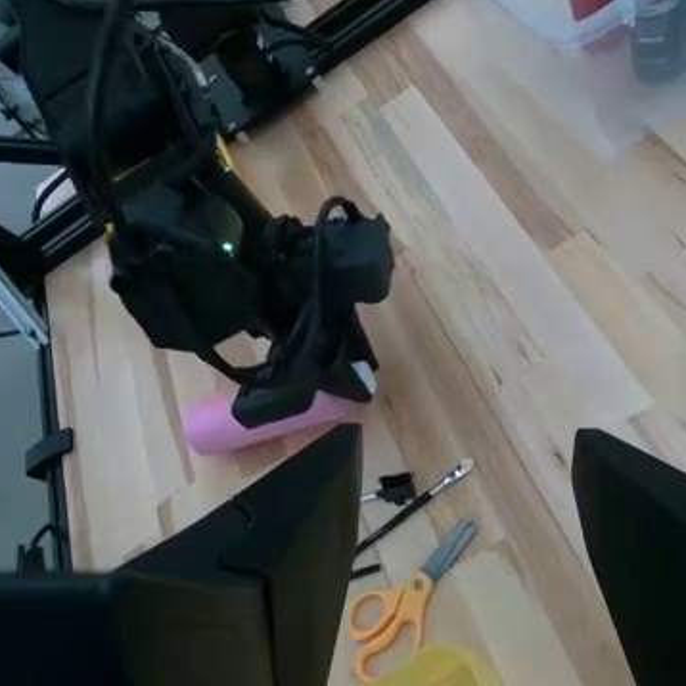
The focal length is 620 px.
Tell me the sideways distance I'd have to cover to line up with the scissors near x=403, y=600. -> Left 1.7 centimeters
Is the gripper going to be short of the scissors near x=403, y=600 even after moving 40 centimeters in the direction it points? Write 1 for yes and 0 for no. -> 0
